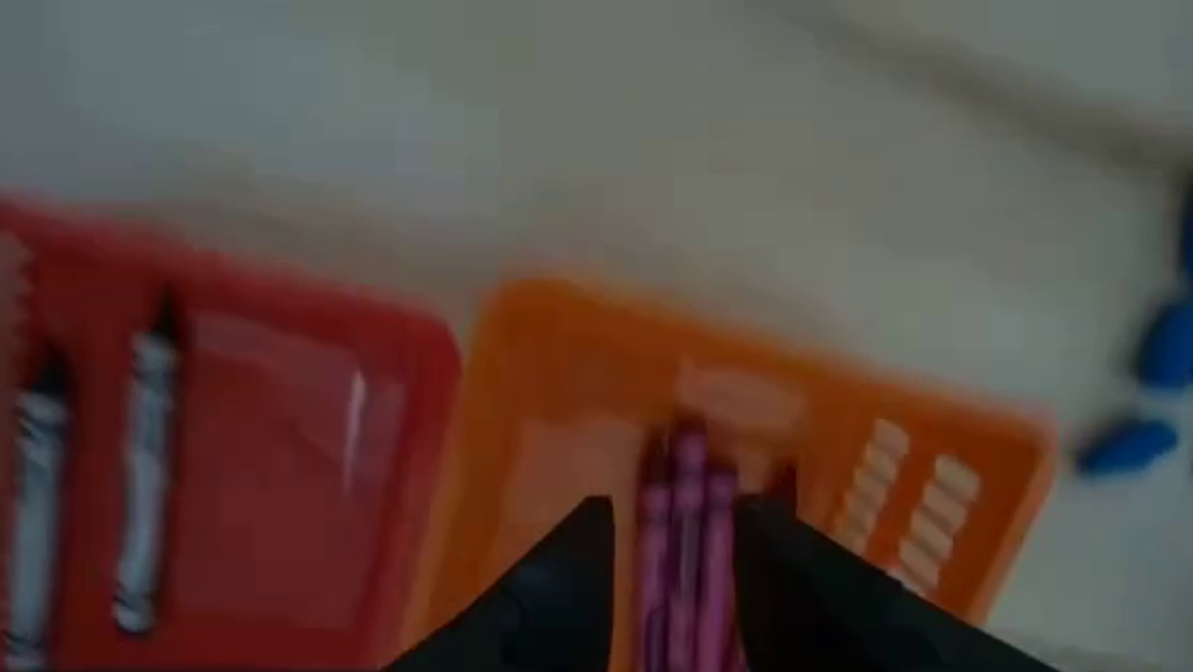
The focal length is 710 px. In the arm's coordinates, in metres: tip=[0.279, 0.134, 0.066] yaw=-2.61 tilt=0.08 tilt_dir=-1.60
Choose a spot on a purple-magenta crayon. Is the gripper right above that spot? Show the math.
Purple-magenta crayon: pixel (655, 492)
Spot straight below the gripper: (642, 386)
Offset right in the image ≈ 0.003 m
Offset up in the image ≈ -0.027 m
Image right, in the arm's axes = (cos(yaw), sin(yaw)) = (cos(-2.61), sin(-2.61)) = (-0.862, -0.507)
Image up, in the arm's axes = (-sin(yaw), cos(yaw)) = (0.507, -0.862)
Move = offset right · image right + offset up · image up = 0.003 · (-0.862, -0.507) + (-0.027) · (0.507, -0.862) = (-0.016, 0.022) m
Goal = tip + move = (0.279, 0.134) + (-0.016, 0.022) = (0.263, 0.156) m
Length of the move = √((-0.016)² + 0.022²) = 0.027 m
Lined up (within 0.02 m)? 0.027 ≥ 0.02, so no
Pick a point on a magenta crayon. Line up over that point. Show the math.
Magenta crayon: pixel (718, 535)
Spot straight below the gripper: (642, 386)
Offset right in the image ≈ 0.020 m
Offset up in the image ≈ -0.039 m
Image right, in the arm's axes = (cos(yaw), sin(yaw)) = (cos(-2.61), sin(-2.61)) = (-0.862, -0.507)
Image up, in the arm's axes = (-sin(yaw), cos(yaw)) = (0.507, -0.862)
Move = offset right · image right + offset up · image up = 0.020 · (-0.862, -0.507) + (-0.039) · (0.507, -0.862) = (-0.037, 0.023) m
Goal = tip + move = (0.279, 0.134) + (-0.037, 0.023) = (0.242, 0.157) m
Length of the move = √((-0.037)² + 0.023²) = 0.044 m
Lined up before the move (within 0.02 m)? 0.044 ≥ 0.02, so no
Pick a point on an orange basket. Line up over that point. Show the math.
Orange basket: pixel (925, 472)
Spot straight below the gripper: (642, 386)
Offset right in the image ≈ 0.063 m
Offset up in the image ≈ -0.015 m
Image right, in the arm's axes = (cos(yaw), sin(yaw)) = (cos(-2.61), sin(-2.61)) = (-0.862, -0.507)
Image up, in the arm's axes = (-sin(yaw), cos(yaw)) = (0.507, -0.862)
Move = offset right · image right + offset up · image up = 0.063 · (-0.862, -0.507) + (-0.015) · (0.507, -0.862) = (-0.062, -0.019) m
Goal = tip + move = (0.279, 0.134) + (-0.062, -0.019) = (0.217, 0.115) m
Length of the move = √((-0.062)² + (-0.019)²) = 0.065 m
Lined up before the move (within 0.02 m)? 0.065 ≥ 0.02, so no
